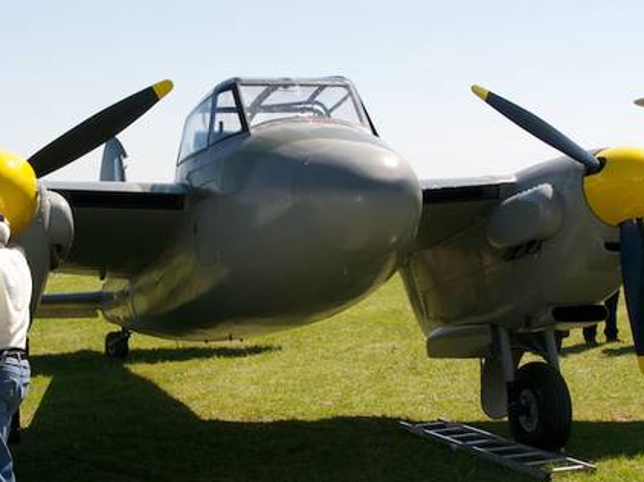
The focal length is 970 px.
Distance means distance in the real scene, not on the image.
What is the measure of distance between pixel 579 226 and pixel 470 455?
222cm

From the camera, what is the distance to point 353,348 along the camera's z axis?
1559cm

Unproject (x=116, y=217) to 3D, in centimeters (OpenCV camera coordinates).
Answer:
(-178, -20, 830)

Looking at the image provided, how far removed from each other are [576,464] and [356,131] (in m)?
3.25

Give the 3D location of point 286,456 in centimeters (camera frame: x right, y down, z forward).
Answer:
(-33, 192, 877)

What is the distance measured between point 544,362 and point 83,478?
433cm

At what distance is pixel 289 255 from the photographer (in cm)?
711

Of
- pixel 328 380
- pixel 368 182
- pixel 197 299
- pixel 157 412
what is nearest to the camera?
pixel 368 182

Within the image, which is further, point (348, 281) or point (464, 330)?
point (464, 330)

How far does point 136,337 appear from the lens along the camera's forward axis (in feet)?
57.2

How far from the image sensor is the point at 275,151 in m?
7.30

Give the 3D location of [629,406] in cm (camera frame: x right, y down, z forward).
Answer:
(331, 179, 1112)

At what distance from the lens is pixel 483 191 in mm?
8928

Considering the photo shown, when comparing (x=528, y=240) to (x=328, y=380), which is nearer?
(x=528, y=240)

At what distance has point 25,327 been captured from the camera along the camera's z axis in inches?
223

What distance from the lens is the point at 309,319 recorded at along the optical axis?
819cm

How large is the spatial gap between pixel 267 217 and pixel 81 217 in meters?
2.01

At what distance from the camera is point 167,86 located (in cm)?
772

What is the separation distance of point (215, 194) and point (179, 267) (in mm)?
1050

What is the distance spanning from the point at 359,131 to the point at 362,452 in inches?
122

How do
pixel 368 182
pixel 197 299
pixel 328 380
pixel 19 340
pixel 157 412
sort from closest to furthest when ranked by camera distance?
1. pixel 19 340
2. pixel 368 182
3. pixel 197 299
4. pixel 157 412
5. pixel 328 380

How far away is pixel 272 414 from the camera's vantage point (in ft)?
35.5

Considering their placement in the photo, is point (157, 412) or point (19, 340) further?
point (157, 412)
